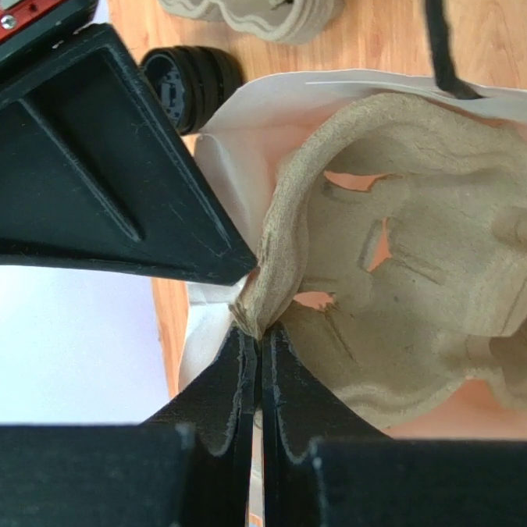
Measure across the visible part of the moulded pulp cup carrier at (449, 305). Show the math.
Real size: about 8.8 cm
Edge pixels: (411, 419), (510, 129)
Size in pixels = sqrt((510 - 411)^2 + (419 - 129)^2) = 306 px
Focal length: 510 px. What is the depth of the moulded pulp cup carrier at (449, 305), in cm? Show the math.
Depth = focal length * real size / size in pixels = 510 * 8.8 / 306 = 14.7 cm
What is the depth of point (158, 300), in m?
0.815
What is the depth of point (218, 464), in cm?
4.2
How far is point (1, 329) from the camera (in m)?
0.671
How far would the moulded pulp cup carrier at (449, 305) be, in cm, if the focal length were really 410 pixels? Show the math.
Depth = focal length * real size / size in pixels = 410 * 8.8 / 306 = 11.8 cm
